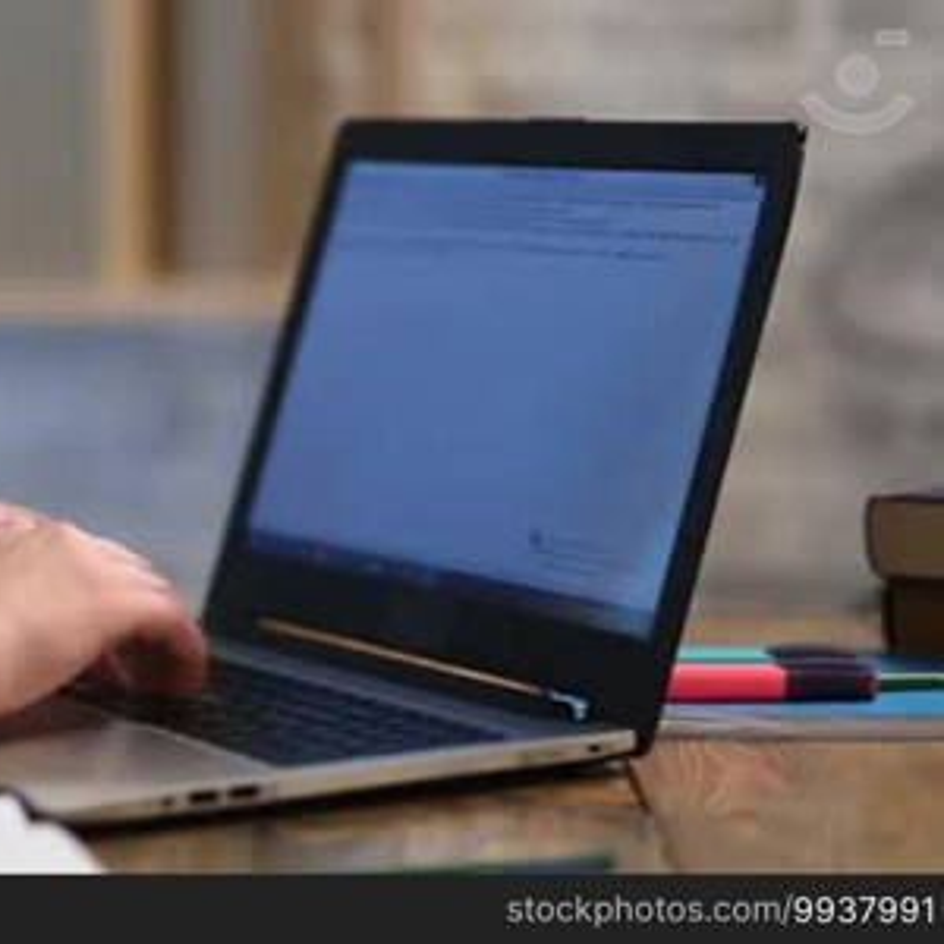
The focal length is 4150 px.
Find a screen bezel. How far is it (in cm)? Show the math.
Location: (476, 618)
Edge pixels: (394, 674), (671, 127)
Apparent span = sqrt((671 - 394)^2 + (674 - 127)^2) = 613 px
Actual span: about 26.6 cm
Distance = focal length * actual span / apparent span = 4150 * 26.6 / 613 = 180.1 cm
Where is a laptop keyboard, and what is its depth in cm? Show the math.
Location: (287, 719)
Edge pixels: (73, 693), (498, 737)
Apparent span = sqrt((498 - 73)^2 + (737 - 693)^2) = 427 px
Actual span: about 17.8 cm
Distance = focal length * actual span / apparent span = 4150 * 17.8 / 427 = 173.0 cm
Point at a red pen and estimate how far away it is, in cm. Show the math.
Location: (772, 684)
Edge pixels: (671, 684), (876, 681)
Apparent span = sqrt((876 - 671)^2 + (684 - 681)^2) = 205 px
Actual span: about 9.2 cm
Distance = focal length * actual span / apparent span = 4150 * 9.2 / 205 = 186.2 cm
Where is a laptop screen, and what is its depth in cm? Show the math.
Location: (511, 382)
Edge pixels: (297, 558), (750, 174)
Apparent span = sqrt((750 - 297)^2 + (558 - 174)^2) = 594 px
Actual span: about 26.2 cm
Distance = focal length * actual span / apparent span = 4150 * 26.2 / 594 = 183.0 cm
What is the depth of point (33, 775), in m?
1.625
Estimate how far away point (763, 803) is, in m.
1.658
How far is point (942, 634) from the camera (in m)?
1.962
